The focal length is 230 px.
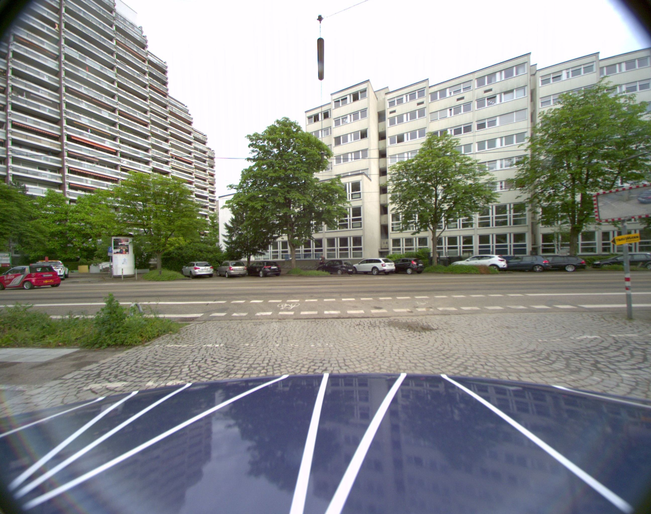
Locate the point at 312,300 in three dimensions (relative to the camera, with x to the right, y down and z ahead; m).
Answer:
(-0.61, 1.69, 9.47)

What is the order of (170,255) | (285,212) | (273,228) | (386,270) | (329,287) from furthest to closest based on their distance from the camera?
(170,255), (273,228), (386,270), (285,212), (329,287)

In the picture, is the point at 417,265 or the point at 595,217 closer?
the point at 595,217

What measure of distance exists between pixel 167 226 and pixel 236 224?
6279 millimetres

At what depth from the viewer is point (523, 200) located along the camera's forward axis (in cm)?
2794

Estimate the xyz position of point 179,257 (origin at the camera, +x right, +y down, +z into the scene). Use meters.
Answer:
(-17.16, -0.25, 26.57)

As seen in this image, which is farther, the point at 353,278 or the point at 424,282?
the point at 353,278

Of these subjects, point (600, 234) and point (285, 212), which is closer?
point (285, 212)

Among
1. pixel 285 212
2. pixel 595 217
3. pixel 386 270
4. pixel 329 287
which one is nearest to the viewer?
pixel 595 217

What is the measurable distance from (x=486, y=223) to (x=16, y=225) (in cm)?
5549

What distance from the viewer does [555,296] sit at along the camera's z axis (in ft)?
29.3

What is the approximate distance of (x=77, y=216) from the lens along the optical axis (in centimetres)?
3217

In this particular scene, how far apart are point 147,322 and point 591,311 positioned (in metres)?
12.1

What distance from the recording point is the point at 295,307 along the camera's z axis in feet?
27.2

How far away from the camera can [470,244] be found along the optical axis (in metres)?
37.6

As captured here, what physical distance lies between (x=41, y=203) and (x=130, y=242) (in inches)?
927

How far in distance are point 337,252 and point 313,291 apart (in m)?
18.8

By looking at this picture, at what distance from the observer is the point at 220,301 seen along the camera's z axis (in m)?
9.68

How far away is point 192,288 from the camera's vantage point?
514 inches

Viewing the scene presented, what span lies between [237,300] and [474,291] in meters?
10.6

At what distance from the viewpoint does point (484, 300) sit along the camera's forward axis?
836 centimetres

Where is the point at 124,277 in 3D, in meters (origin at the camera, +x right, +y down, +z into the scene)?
(-18.81, 1.72, 21.27)

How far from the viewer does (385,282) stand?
14.4 m
